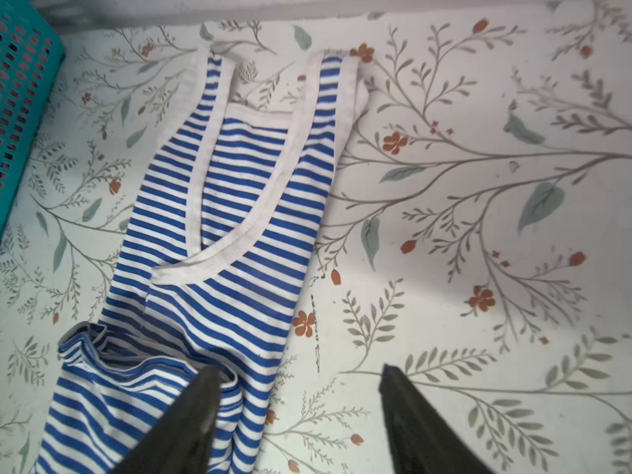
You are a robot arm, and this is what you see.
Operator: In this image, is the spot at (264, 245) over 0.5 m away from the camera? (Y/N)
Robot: N
